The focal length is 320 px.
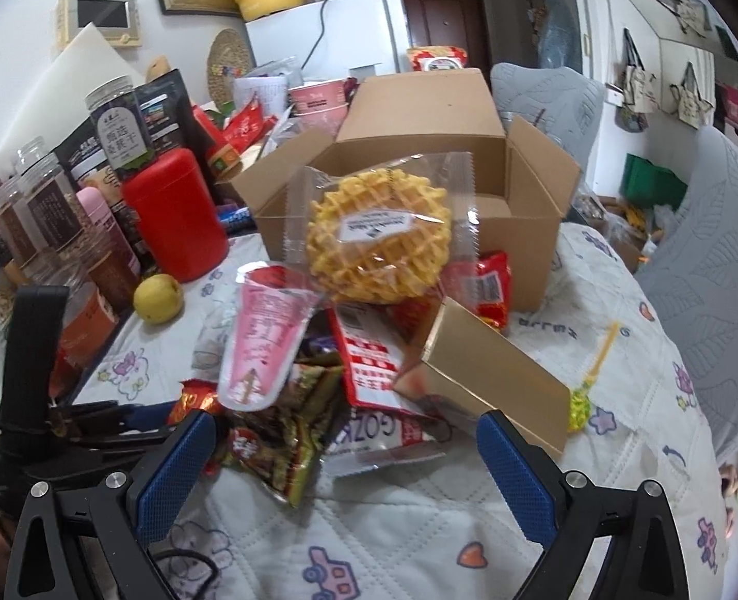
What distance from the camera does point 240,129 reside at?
489mm

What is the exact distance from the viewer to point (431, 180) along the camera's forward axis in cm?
18.0

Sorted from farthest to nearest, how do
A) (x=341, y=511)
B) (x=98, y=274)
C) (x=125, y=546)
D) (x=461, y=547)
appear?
(x=98, y=274) > (x=341, y=511) > (x=461, y=547) > (x=125, y=546)

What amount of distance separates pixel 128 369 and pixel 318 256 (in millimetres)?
240

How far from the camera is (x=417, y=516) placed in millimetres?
133

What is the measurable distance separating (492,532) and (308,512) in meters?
0.10

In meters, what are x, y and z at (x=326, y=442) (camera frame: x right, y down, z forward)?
(-0.021, 0.073, 0.151)

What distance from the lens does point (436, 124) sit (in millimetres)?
375

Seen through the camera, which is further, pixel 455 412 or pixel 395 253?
pixel 395 253

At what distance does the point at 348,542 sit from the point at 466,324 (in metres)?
0.13

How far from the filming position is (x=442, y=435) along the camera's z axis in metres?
0.17

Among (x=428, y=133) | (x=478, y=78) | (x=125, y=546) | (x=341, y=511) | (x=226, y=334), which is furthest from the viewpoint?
(x=478, y=78)

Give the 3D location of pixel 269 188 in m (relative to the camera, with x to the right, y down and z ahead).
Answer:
(-0.087, -0.101, 0.262)

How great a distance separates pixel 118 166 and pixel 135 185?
3.2 centimetres

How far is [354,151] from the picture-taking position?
403 mm

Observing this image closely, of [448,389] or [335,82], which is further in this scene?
[335,82]

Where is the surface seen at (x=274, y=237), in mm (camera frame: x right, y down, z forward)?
(-75, -51, 245)

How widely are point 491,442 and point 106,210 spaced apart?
1.570ft

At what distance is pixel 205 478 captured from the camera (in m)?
0.17

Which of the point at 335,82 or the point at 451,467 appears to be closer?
the point at 451,467

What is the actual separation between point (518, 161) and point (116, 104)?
42.9cm

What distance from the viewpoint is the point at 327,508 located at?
14.9 cm

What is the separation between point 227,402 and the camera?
0.12 m
